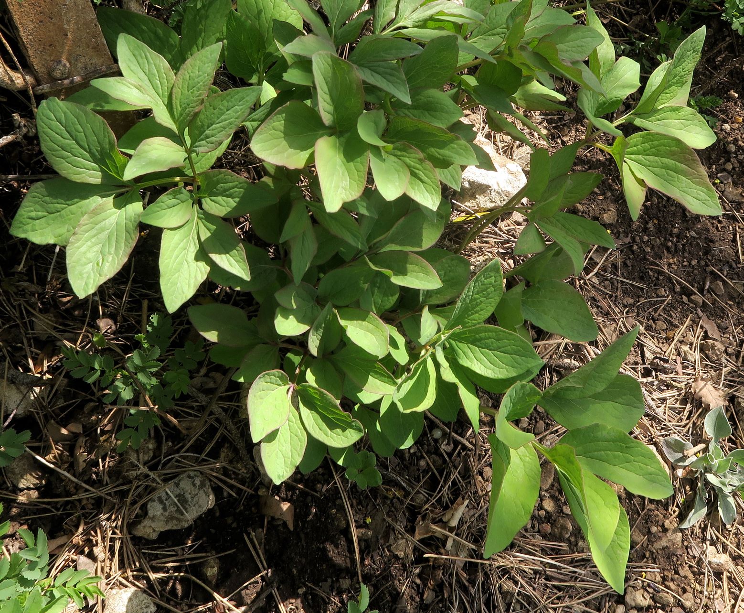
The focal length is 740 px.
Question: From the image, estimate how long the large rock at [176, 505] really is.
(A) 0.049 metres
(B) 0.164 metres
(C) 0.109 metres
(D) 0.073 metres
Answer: D

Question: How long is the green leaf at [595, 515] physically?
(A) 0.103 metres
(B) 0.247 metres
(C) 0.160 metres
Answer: A

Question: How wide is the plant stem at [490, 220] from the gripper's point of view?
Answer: 0.007 metres

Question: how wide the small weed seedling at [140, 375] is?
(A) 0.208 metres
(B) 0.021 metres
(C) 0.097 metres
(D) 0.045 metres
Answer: C

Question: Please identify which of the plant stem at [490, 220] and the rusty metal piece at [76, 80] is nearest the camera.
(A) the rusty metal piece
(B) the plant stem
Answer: A

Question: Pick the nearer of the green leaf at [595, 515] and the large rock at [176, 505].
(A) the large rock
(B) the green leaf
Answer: B

